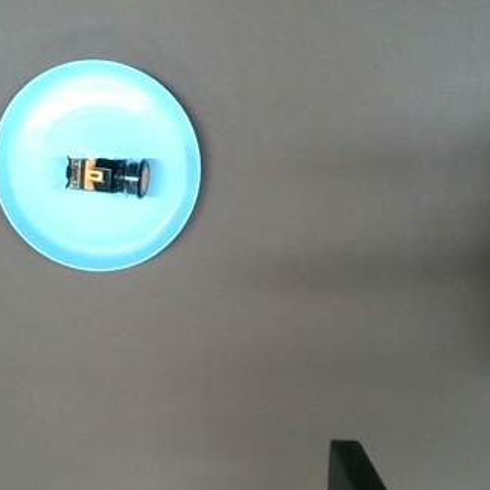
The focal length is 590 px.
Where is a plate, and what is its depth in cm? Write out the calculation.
Position in the image: (43, 221)
Edges: (96, 60), (96, 271)
Span in the image = 271 − 60 = 211 px
Physical span ≈ 18.7 cm
Depth = focal length × physical span ÷ span in the image = 590 × 18.7 ÷ 211 = 52.3 cm
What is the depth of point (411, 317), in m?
0.558
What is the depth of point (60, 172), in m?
0.536
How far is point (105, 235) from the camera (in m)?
0.548
